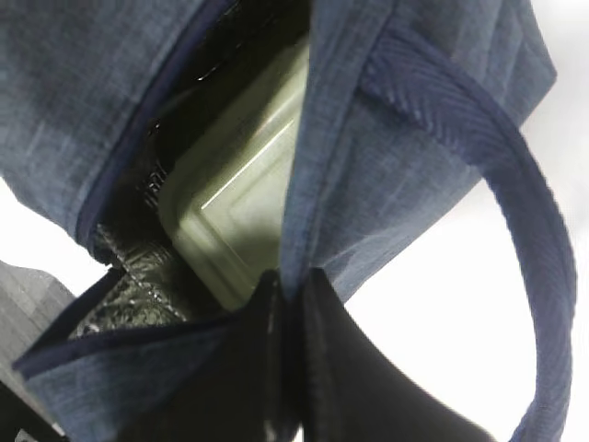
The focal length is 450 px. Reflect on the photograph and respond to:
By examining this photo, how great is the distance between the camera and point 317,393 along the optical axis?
0.07 m

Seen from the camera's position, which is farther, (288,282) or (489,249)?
(489,249)

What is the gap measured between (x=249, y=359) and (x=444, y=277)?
22.5 centimetres

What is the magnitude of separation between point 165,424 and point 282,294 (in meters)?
0.04

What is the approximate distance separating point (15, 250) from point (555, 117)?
0.40 meters

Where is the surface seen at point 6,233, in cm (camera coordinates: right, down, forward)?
(-23.8, 2.4, 37.4)

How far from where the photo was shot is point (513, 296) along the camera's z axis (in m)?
0.27

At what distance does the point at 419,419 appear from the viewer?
0.06 meters

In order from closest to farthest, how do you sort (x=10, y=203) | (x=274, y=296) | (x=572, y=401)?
(x=274, y=296) → (x=572, y=401) → (x=10, y=203)

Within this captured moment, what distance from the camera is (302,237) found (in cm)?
10.9

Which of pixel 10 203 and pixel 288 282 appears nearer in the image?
pixel 288 282

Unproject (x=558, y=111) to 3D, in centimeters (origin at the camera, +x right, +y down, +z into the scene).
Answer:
(15.1, -5.3, 26.3)

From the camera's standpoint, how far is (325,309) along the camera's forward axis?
0.09 metres

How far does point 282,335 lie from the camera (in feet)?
0.30

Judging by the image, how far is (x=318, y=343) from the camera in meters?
0.08

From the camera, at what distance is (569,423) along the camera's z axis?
0.26m

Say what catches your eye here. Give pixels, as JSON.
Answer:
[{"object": "lunch box", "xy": [241, 189]}]
